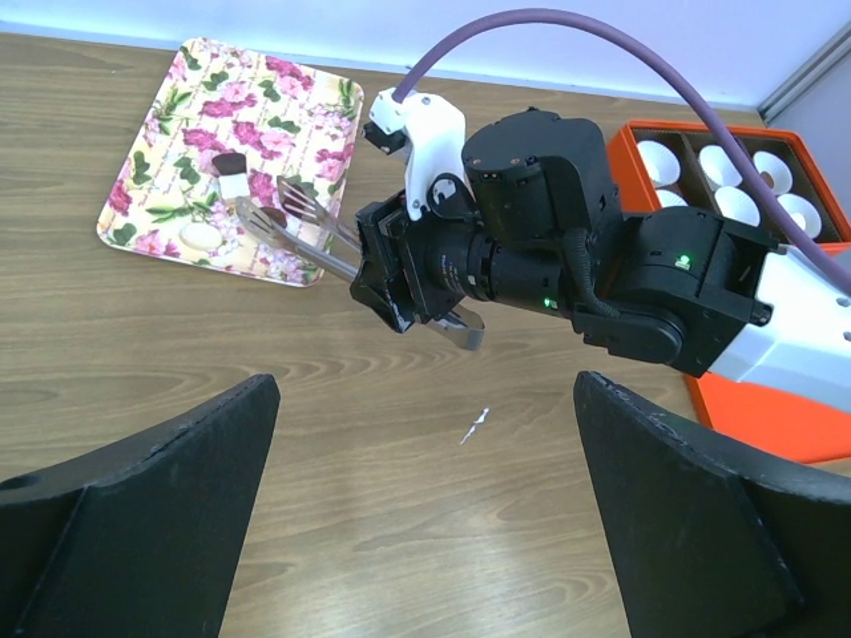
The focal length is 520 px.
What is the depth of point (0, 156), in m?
0.49
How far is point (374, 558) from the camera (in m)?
0.43
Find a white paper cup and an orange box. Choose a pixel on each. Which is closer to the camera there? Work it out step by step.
White paper cup: pixel (660, 162), depth ≈ 69.2 cm
Orange box: pixel (790, 425), depth ≈ 61.1 cm
Compare the depths: 61.1 < 69.2
Closer: orange box
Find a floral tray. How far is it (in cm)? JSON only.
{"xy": [226, 99], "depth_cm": 58.4}
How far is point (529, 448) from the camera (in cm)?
51.2
